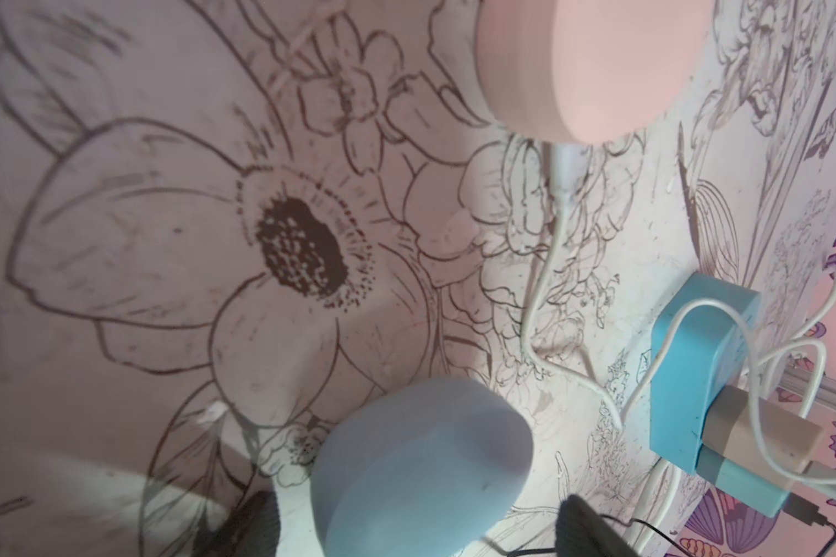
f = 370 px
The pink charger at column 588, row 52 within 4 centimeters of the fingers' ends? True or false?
False
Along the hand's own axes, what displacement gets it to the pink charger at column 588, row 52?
3.3 centimeters right, 9.7 centimeters up, 2.2 centimeters forward
